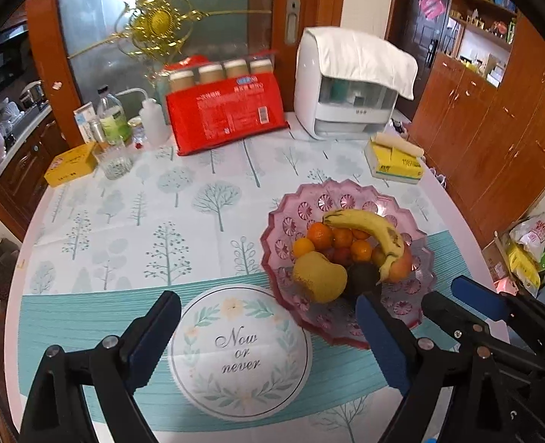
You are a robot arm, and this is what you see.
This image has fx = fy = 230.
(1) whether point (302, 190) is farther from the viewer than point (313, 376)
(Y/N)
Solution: Y.
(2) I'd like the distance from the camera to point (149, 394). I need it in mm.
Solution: 226 millimetres.
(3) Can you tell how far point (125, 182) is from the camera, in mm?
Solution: 466 millimetres.
